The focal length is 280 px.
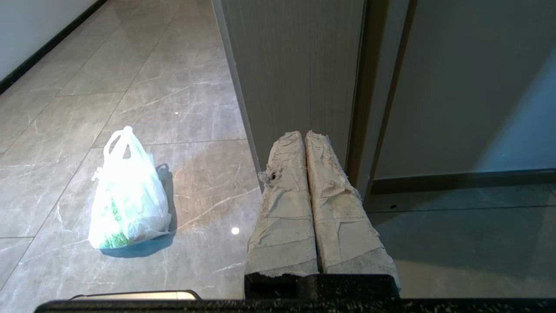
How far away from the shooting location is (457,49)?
1.839ft

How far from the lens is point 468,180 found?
0.896 m

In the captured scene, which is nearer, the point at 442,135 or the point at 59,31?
the point at 442,135

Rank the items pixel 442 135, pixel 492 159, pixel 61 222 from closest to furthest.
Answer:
1. pixel 442 135
2. pixel 492 159
3. pixel 61 222

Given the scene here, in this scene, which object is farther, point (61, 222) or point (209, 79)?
point (209, 79)

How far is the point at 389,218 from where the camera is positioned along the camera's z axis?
0.864m

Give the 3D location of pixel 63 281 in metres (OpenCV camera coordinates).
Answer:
(-0.641, 0.377, 0.830)

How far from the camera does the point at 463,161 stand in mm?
838

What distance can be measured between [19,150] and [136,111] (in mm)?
515

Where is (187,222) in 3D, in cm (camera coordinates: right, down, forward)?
(-29.9, 21.9, 92.6)

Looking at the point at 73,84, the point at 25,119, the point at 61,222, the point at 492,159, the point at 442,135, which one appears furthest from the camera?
the point at 73,84

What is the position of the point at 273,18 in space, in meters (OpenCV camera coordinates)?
(-0.006, -0.178, 0.363)

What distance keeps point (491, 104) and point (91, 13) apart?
2.783 meters

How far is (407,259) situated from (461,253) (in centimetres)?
16.6

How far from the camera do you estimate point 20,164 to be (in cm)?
117.3

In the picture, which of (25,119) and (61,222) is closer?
(61,222)

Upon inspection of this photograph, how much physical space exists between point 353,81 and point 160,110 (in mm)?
1125

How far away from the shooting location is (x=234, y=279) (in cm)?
78.7

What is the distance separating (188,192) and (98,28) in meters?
1.814

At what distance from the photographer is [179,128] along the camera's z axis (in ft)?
4.057

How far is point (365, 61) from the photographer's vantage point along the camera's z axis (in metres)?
0.414

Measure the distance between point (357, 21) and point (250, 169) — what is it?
0.741 m

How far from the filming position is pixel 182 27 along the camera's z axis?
1.935 meters
